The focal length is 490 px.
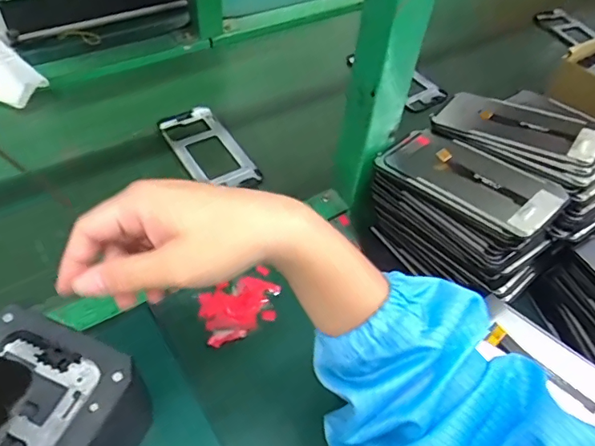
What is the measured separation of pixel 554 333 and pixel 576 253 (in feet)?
0.280

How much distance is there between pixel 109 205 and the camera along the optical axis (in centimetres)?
29.6

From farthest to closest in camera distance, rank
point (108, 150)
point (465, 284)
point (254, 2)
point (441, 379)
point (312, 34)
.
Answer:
point (254, 2) → point (312, 34) → point (108, 150) → point (465, 284) → point (441, 379)

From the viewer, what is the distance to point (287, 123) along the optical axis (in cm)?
81.7

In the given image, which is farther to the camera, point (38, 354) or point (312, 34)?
point (312, 34)

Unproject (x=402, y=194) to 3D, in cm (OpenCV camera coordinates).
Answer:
(10.4, -2.8, 48.6)

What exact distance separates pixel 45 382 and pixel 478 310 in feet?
0.943

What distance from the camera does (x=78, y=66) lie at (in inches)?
27.11

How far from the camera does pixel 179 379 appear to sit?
0.420 m

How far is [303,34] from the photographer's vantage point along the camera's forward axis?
0.729 metres

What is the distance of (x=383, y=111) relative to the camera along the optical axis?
1.501 ft

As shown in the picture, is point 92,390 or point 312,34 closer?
point 92,390

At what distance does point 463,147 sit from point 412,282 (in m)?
0.223

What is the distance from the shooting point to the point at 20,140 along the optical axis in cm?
66.1

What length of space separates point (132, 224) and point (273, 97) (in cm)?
57.6

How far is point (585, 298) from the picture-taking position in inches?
17.57

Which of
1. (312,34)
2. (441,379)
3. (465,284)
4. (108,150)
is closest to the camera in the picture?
(441,379)

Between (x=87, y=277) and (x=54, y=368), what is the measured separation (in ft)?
0.274

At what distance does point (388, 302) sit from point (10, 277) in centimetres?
37.6

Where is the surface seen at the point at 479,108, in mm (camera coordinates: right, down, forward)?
(192, -121, 516)

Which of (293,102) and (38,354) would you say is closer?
(38,354)

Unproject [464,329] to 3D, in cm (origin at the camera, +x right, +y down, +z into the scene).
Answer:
(10.7, 6.8, 31.2)

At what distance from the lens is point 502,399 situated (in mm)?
316
